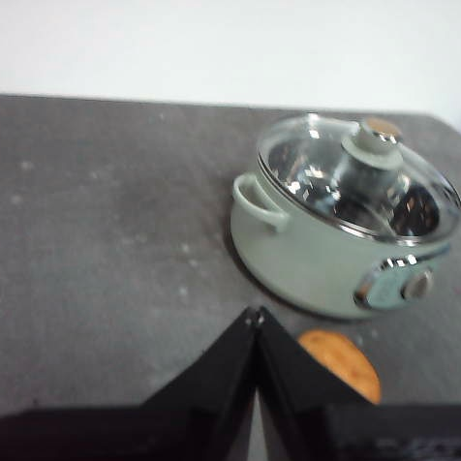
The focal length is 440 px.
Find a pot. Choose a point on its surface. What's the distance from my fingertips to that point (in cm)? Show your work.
Where the fingertips would meet: at (254, 321), depth ~ 13.3 cm
Pot: at (304, 239), depth ~ 42.2 cm
Forward = object depth - fingertip depth = 42.2 - 13.3 = 28.9 cm
Right of the fingertips ~ 4.8 cm
Down from the fingertips ~ -2.0 cm
Straight-line distance = sqrt(forward**2 + right**2 + down**2) = sqrt(28.9**2 + 4.8**2 + (-2.0)**2) = 29.4 cm
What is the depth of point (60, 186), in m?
0.551
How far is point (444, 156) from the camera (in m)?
0.942
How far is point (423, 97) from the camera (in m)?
1.117
